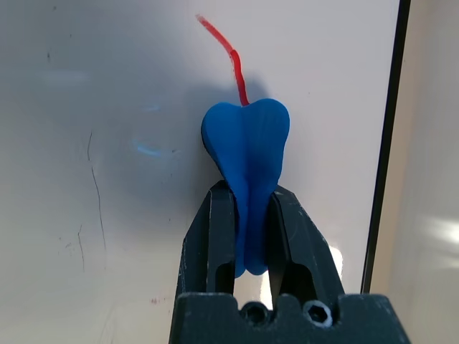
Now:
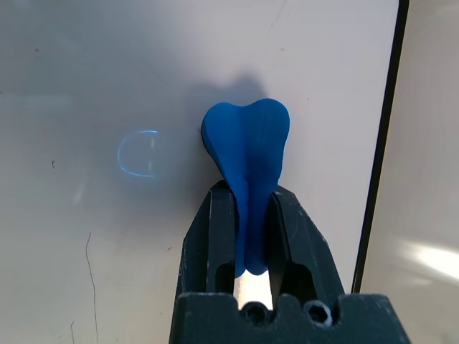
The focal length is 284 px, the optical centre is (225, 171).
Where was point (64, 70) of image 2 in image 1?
out of view
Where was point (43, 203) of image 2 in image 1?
[44, 129]
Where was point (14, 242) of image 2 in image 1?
[18, 168]
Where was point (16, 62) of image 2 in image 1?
out of view
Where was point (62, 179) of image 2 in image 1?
[62, 104]
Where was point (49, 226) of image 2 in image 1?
[51, 153]
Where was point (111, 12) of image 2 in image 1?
out of view
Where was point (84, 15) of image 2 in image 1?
out of view
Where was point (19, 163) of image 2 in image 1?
[19, 86]
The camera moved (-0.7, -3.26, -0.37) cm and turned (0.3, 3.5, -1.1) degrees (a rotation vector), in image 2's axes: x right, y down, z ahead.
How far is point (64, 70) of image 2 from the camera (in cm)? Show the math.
Match in image 1: out of view, so can't triangulate
Depth: about 11.0 cm
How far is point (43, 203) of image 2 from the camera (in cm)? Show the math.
Match in image 1: (44, 129)
Lens distortion: small
With the camera's turn undone = (44, 129) rotated by (-0.3, -3.5, 1.1) degrees = (20, 125)
Parallax in y = 125 - 203 = -78 px
Pixels from centre = 125 - 171 = -46 px
Depth = (focal length * move down - pixels from centre * move ahead) / parallax = (284 * (-3.26) - (-46) * (-0.37)) / (-78) = (-925.84 - 17.02) / (-78) = -942.86 / (-78) = 12.1 cm
